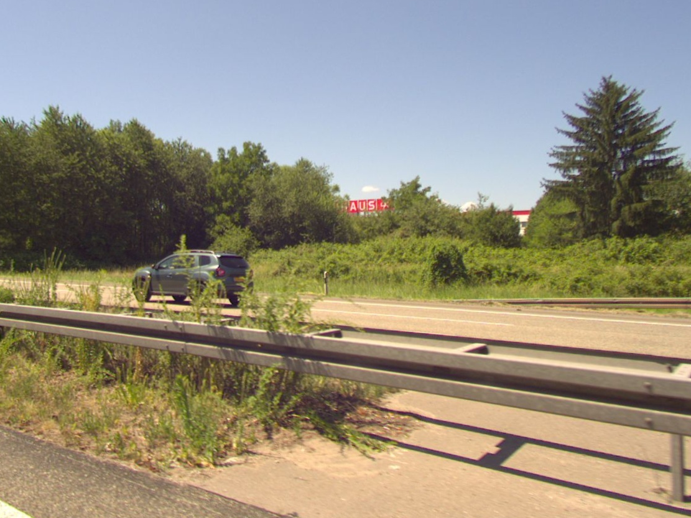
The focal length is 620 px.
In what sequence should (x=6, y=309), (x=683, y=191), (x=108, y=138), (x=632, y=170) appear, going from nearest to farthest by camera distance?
(x=6, y=309) < (x=632, y=170) < (x=683, y=191) < (x=108, y=138)

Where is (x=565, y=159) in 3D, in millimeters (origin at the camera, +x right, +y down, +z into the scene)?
(18448, -8323, 56403)

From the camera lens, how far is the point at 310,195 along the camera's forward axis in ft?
216

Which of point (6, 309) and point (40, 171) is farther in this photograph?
point (40, 171)

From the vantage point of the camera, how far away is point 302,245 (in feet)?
234

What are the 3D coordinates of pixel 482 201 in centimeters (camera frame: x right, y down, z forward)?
(1476, -622, 7165)

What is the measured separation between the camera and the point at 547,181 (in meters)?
58.0

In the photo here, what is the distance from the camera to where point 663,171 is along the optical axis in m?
53.7

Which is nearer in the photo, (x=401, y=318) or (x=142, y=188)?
(x=401, y=318)

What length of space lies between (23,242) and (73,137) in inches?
532

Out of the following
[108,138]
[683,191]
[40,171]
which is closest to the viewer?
[683,191]

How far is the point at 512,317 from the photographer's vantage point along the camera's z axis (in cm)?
1807

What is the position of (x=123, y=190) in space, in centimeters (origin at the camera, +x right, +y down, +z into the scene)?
(-2614, -782, 7010)

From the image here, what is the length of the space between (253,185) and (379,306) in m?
50.8

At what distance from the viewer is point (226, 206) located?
249 ft

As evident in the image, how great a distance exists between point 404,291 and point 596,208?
32.8 meters

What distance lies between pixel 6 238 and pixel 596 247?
5399cm

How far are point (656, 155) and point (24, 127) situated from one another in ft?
204

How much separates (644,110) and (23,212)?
5904 cm

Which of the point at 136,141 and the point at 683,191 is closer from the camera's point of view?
the point at 683,191

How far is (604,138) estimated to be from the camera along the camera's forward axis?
2149 inches

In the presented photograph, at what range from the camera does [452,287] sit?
3284 cm

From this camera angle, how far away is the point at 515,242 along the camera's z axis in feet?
216
